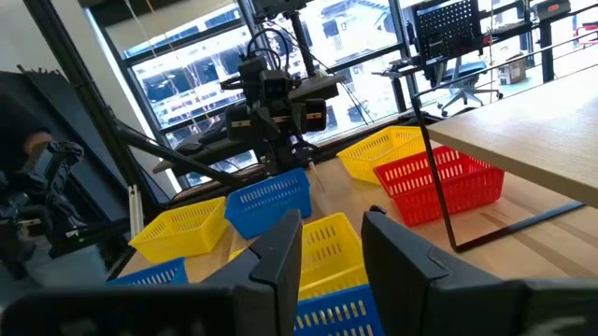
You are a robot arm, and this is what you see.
<question>If I drew a straight line from the point at (81, 119) to the point at (570, 55), how long would it be?
1. 9.16 m
2. 4.28 m</question>
<answer>2</answer>
<question>Estimate the camera's range to the point at (81, 119).
1. 2.59 m
2. 3.62 m</question>
<answer>1</answer>
<question>What's the range from the camera to the point at (484, 85)?
1. 3.23 m
2. 5.75 m
3. 1.81 m</question>
<answer>1</answer>
<question>How far off is the point at (291, 113) from the point at (94, 210)?
1. 10.66 m
2. 2.47 m
3. 5.13 m</question>
<answer>2</answer>
<question>Guess how far the point at (94, 210) is from the lens.
1. 8.32 m
2. 4.45 m
3. 2.38 m</question>
<answer>3</answer>
<question>I wonder if the point at (291, 113) is further away from the camera than the point at (201, 42).
1. Yes
2. No</question>
<answer>2</answer>
